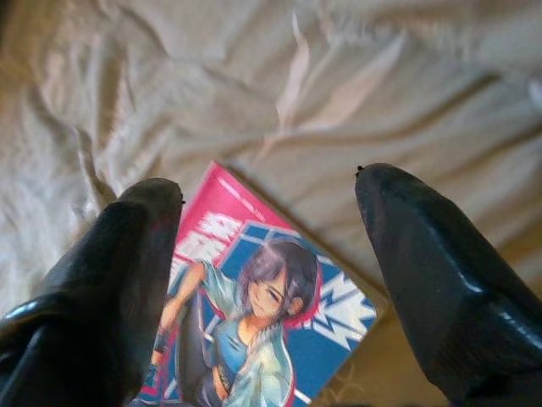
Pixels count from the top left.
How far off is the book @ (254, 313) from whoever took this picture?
19.9 cm.
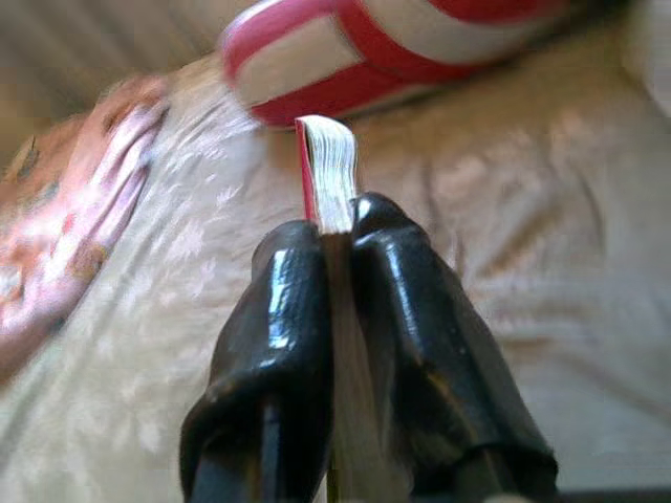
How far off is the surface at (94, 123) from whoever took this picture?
113.2 cm.
